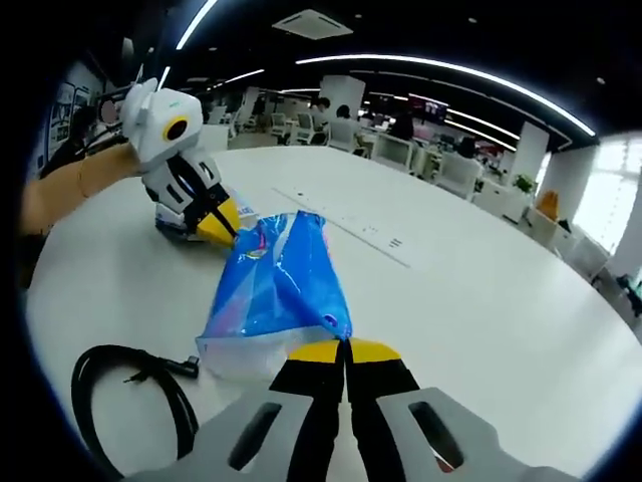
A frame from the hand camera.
range to the point at 328,231:
30 cm.
the package located at 281,291 z distance from camera:
12 cm.
the point at 427,354 distance from lens:
16 cm.
the point at 328,231 ↔ the package located at 281,291 distance:
18 cm.
the point at 248,334 observed depth:
10 cm.
the point at 453,246 distance from viewpoint:
34 cm.
nearest to cam (the point at 477,132|the point at 375,313):
The point at 375,313.
distance the point at 453,246 to the point at 427,354:
24 cm.
